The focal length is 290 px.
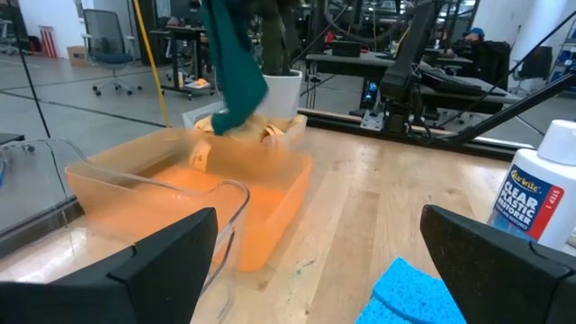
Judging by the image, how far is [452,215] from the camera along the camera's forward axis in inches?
3.66

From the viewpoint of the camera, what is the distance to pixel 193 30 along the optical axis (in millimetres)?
3344

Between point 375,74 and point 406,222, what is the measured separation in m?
0.863

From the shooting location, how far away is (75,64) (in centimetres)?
447.7

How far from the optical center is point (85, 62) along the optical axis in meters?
4.377

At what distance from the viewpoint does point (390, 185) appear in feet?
1.670

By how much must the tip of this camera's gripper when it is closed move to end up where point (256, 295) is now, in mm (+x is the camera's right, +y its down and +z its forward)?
(-43, 108, 172)

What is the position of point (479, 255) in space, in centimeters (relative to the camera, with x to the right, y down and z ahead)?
(5.1, 2.4, 7.7)

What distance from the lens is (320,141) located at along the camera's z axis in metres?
0.685

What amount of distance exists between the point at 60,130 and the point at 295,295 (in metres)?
2.960

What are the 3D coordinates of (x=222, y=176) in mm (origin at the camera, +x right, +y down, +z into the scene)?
(-110, 19, 475)

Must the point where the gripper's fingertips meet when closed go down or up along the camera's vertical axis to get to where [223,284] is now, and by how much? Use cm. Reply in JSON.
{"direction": "down", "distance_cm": 9.8}

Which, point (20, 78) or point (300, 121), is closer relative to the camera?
point (300, 121)

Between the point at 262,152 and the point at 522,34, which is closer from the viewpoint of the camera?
the point at 262,152

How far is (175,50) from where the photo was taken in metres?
3.487

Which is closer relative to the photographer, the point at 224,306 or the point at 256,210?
the point at 224,306

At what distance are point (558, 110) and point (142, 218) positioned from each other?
4.390 m

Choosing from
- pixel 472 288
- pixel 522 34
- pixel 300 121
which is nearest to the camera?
pixel 472 288

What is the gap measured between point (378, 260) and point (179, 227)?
30.0 centimetres

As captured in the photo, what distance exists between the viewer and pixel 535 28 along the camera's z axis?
3.872 metres

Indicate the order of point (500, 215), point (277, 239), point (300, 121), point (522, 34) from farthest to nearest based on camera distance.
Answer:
point (522, 34), point (300, 121), point (277, 239), point (500, 215)

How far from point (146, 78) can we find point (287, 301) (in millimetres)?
4903

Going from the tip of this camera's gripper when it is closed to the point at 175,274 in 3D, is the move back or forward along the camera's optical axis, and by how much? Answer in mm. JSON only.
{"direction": "back", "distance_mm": 33}

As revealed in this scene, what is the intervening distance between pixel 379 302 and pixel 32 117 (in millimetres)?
3576

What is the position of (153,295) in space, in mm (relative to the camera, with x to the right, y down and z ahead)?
(-32, 30, 67)

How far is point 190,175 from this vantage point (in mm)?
474

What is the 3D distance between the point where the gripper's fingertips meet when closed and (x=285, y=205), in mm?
226
